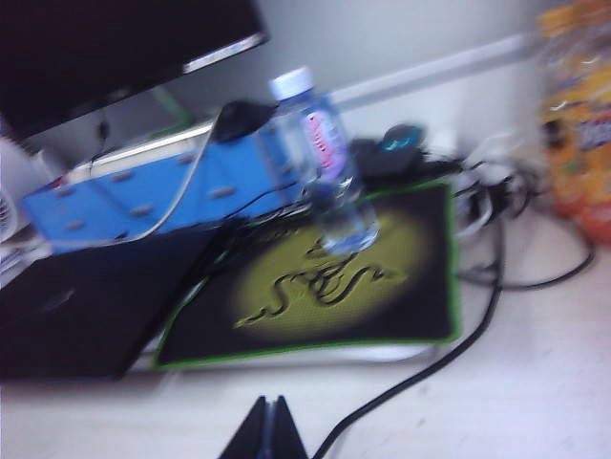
> Is the arm lined up on the white cap, give or take 32 mm?
Yep.
> Still short of the white cap after the jaws advance 500 mm straight ahead?
Nope.
